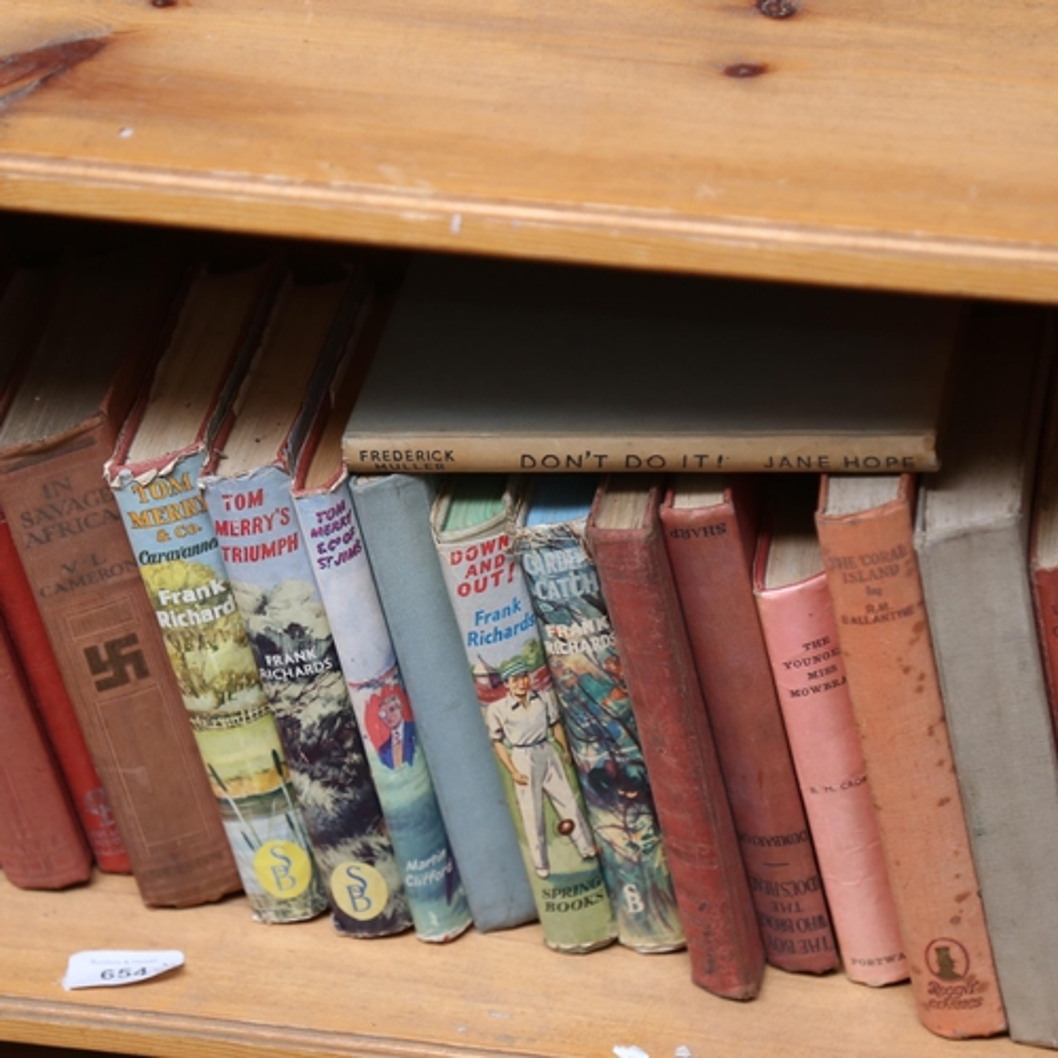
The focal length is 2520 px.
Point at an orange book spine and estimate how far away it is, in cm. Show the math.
Pixel: (910, 764)
Endpoints: (826, 481), (965, 1035)
Size in the image = √((965 - 826)² + (1035 - 481)²) = 571 px
Actual size ≈ 19.9 cm
Distance from the camera = focal length × actual size / size in the image = 2520 × 19.9 / 571 = 87.8 cm
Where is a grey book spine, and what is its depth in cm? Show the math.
Pixel: (443, 695)
Endpoints: (384, 479), (506, 927)
Size in the image = √((506 - 384)² + (927 - 479)²) = 464 px
Actual size ≈ 17.4 cm
Distance from the camera = focal length × actual size / size in the image = 2520 × 17.4 / 464 = 94.5 cm
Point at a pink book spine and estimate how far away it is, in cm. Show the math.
Pixel: (834, 775)
Endpoints: (758, 563), (881, 982)
Size in the image = √((881 - 758)² + (982 - 563)²) = 437 px
Actual size ≈ 15.8 cm
Distance from the camera = focal length × actual size / size in the image = 2520 × 15.8 / 437 = 91.1 cm
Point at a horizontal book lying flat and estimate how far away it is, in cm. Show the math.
Pixel: (648, 375)
Endpoints: (369, 371), (944, 375)
Size in the image = √((944 - 369)² + (375 - 371)²) = 575 px
Actual size ≈ 20.2 cm
Distance from the camera = focal length × actual size / size in the image = 2520 × 20.2 / 575 = 88.5 cm
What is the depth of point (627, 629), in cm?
88.1
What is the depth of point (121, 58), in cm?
85.7
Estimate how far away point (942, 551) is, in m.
0.832
